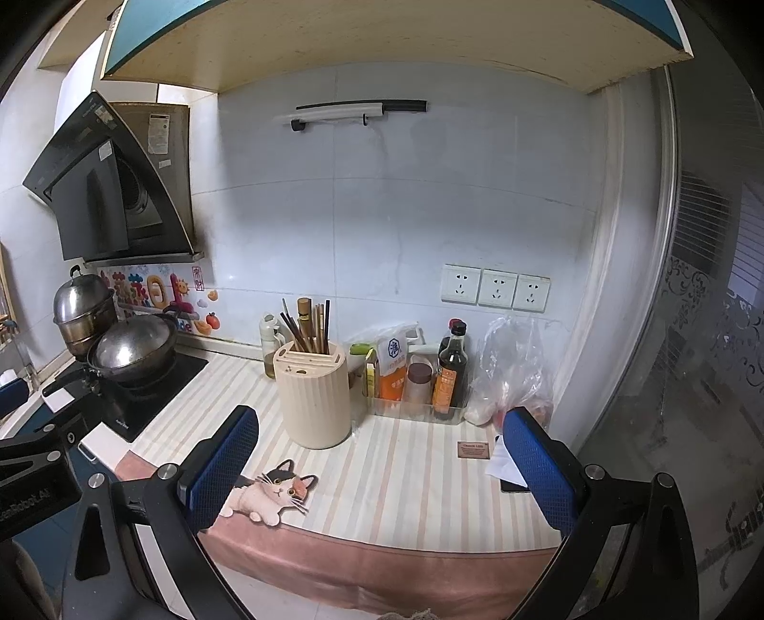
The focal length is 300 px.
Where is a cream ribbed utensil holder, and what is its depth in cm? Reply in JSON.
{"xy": [314, 395], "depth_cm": 53.4}
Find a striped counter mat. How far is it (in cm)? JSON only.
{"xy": [406, 468], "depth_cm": 56.4}
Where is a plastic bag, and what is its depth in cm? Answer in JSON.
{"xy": [514, 372], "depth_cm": 63.4}
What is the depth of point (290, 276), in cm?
75.5
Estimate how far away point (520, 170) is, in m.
0.54
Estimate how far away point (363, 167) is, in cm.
59.9
